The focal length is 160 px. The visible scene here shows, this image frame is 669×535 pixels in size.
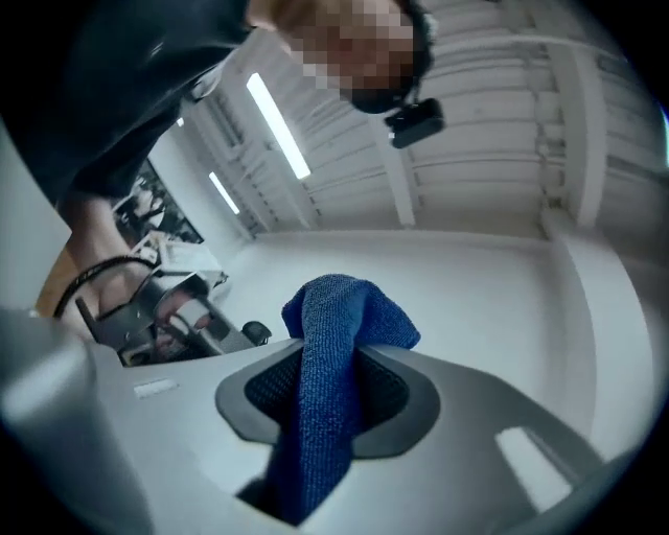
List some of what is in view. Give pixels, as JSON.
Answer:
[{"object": "cloth", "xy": [328, 359]}]

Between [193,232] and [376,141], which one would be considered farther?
[193,232]

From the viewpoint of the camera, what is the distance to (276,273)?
2.106m

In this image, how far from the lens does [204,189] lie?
324.6 cm

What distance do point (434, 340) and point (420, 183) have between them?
141.6cm

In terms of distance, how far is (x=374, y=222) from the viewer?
5.902ft

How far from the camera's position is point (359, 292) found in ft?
0.359

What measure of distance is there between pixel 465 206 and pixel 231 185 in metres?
4.553

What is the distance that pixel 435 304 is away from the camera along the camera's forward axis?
0.903m

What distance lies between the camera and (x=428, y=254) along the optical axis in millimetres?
1224

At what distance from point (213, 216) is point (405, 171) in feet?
14.845

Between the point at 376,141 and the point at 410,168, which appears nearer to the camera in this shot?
the point at 376,141

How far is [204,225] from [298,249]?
3.146 m

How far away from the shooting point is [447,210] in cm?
135.7

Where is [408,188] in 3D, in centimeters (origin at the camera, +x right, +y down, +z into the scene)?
(68.9, -68.2, 126.4)

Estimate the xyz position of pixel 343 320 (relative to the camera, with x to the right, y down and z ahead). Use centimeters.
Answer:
(0.7, 3.5, 9.6)

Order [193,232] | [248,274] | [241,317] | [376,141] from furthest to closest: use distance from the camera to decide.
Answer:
[193,232] > [248,274] > [241,317] > [376,141]

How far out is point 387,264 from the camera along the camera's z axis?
1.349 m
